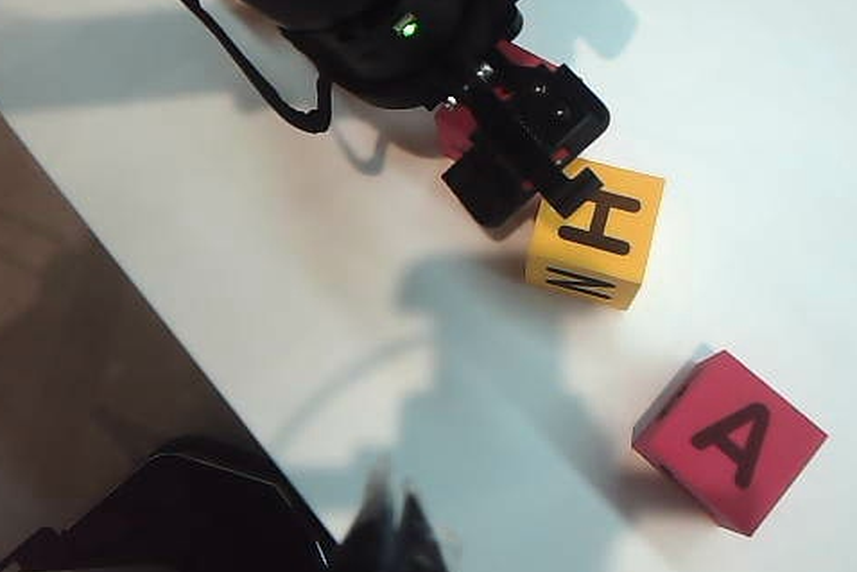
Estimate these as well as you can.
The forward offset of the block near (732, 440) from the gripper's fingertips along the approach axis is 6.5 in.
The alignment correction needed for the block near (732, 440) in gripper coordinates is 4.2 in right and 6.7 in down.
